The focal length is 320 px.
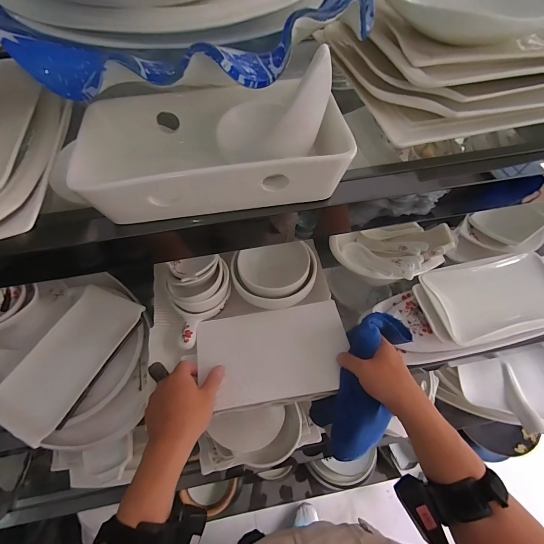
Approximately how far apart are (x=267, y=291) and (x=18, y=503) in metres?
0.86

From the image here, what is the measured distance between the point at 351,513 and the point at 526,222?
1.19 m

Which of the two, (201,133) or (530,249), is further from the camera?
(530,249)

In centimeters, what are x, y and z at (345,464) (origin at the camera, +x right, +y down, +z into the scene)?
(24.4, 63.7, 104.8)

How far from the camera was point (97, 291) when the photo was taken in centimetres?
60.5

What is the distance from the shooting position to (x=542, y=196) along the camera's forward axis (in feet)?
5.82

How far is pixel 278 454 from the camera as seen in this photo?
732 millimetres

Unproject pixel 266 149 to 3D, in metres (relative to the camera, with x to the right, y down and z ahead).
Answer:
(-0.004, -0.100, 0.258)

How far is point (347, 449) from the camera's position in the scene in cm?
50.3

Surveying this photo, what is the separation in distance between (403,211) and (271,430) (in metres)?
1.47

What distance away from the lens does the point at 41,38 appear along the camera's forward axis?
0.844 feet

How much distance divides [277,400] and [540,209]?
2.175 ft

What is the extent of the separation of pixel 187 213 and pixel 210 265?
0.664ft

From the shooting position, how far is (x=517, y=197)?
1.79 meters

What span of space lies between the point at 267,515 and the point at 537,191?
83.17 inches

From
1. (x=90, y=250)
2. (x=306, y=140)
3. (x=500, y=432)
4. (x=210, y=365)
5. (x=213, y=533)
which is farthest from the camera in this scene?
(x=90, y=250)

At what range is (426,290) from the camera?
1.895 ft

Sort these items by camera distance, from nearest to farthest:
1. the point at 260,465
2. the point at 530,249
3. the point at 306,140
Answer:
the point at 306,140 < the point at 530,249 < the point at 260,465

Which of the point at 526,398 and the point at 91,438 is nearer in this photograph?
the point at 91,438

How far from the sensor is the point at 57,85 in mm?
267

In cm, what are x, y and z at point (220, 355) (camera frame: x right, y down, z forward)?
(-8.3, 13.4, 50.8)

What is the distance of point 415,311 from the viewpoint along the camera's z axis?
584 mm

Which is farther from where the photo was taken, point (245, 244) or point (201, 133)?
point (245, 244)
